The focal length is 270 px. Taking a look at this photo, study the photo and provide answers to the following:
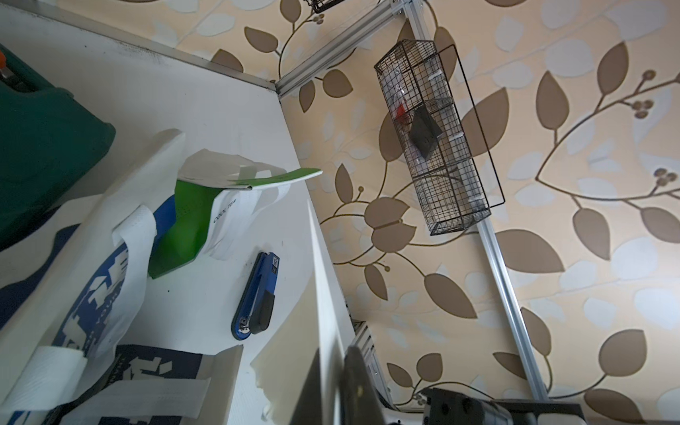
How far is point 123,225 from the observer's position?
0.581 ft

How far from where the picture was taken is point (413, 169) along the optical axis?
617 mm

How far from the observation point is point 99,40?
40.5cm

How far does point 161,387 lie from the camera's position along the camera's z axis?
22.9 cm

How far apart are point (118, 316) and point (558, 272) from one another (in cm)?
76.7

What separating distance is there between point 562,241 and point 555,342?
223 mm

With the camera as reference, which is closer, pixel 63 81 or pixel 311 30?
pixel 63 81

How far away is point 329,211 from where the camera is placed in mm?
839

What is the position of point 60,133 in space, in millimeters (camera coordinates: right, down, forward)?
(-308, -82, 292)

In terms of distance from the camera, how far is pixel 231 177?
0.26 m

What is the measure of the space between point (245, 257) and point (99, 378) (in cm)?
31.3

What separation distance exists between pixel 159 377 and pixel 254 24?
0.60 metres

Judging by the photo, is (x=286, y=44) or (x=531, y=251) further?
(x=286, y=44)

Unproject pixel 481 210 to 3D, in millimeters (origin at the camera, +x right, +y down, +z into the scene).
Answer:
(321, -4, 606)

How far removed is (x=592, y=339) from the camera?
1.898 feet

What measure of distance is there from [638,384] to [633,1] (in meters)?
0.70

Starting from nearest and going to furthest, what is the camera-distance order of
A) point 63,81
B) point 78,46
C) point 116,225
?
1. point 116,225
2. point 63,81
3. point 78,46

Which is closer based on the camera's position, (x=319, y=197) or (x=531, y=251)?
(x=531, y=251)

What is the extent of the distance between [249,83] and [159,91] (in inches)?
11.07

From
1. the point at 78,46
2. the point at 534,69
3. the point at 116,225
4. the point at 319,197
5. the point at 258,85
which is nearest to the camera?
the point at 116,225

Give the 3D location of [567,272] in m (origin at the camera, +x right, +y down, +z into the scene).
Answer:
(0.495, 0.122, 0.580)

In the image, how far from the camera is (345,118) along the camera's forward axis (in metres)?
0.77

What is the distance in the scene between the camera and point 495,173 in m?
0.61
